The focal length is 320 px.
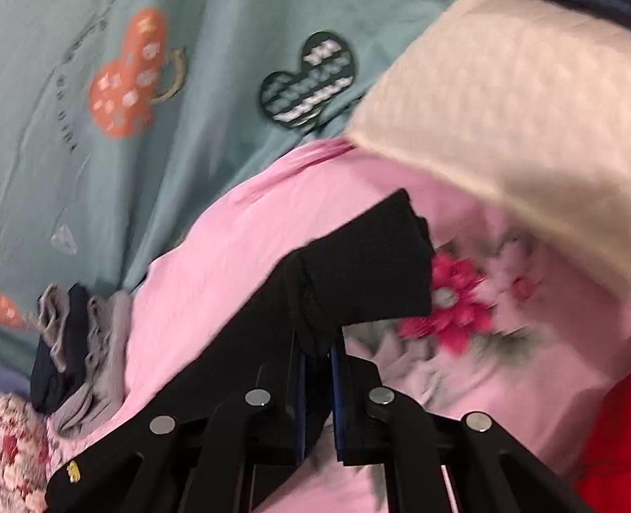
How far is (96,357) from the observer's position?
33.9 centimetres

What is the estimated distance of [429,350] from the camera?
0.189m

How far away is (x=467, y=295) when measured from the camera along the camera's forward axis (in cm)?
19.7

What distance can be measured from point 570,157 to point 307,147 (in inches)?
10.81

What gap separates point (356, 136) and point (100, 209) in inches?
13.99

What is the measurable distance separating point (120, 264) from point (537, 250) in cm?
51.8

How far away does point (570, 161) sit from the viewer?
12.2cm

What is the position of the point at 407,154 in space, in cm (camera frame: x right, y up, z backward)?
(7.3, 8.1, -23.4)

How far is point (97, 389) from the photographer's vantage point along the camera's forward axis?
0.327m

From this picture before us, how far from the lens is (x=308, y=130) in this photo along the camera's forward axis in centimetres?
35.9

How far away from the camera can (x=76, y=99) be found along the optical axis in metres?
0.275

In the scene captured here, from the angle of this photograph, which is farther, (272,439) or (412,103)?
(412,103)

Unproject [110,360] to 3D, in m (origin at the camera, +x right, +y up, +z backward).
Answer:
(-0.283, -0.142, -0.349)

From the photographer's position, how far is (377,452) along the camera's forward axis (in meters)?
0.061

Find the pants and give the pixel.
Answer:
(366, 270)

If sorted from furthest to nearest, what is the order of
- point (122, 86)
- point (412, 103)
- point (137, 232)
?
point (137, 232) → point (122, 86) → point (412, 103)

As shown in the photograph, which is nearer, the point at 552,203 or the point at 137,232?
the point at 552,203

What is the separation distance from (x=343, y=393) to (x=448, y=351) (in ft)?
0.430
